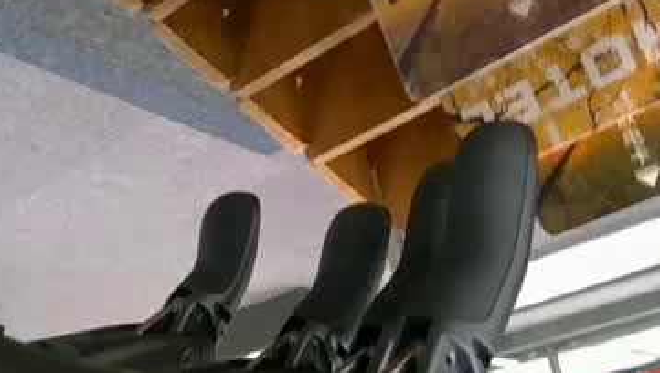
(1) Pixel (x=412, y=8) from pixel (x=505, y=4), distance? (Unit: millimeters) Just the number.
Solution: 20
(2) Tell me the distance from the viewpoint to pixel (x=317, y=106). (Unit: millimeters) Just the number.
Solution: 206
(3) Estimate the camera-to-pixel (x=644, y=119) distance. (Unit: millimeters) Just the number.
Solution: 179
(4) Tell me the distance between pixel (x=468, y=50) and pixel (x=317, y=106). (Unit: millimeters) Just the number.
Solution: 59
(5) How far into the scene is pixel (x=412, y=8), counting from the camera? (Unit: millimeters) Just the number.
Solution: 162
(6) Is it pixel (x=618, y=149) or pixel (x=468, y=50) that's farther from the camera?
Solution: pixel (x=618, y=149)
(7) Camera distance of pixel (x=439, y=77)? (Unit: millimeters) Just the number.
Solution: 160
